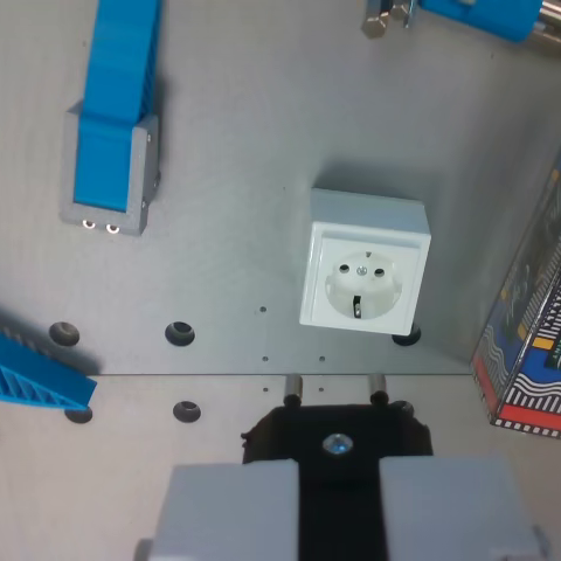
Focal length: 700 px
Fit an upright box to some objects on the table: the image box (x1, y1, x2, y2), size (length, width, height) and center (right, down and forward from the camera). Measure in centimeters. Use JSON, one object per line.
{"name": "white power socket", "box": [300, 189, 430, 335], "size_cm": [6.2, 6.0, 4.9], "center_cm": [4.4, -1.2, 38.2]}

